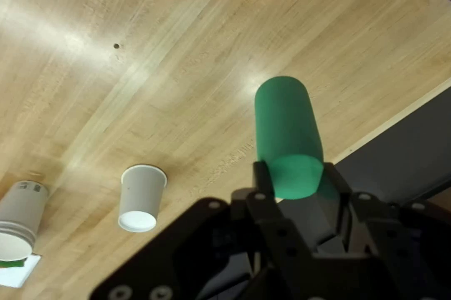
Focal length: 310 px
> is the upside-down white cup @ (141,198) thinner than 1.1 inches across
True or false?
False
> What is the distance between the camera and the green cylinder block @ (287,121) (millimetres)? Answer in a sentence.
The green cylinder block @ (287,121) lies at roughly 173 millimetres from the camera.
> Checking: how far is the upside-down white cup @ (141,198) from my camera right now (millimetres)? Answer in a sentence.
The distance between the lens and the upside-down white cup @ (141,198) is 484 millimetres.
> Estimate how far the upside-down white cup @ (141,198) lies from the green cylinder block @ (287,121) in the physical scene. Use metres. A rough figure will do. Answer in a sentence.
The actual distance between the green cylinder block @ (287,121) and the upside-down white cup @ (141,198) is close to 0.37 metres.
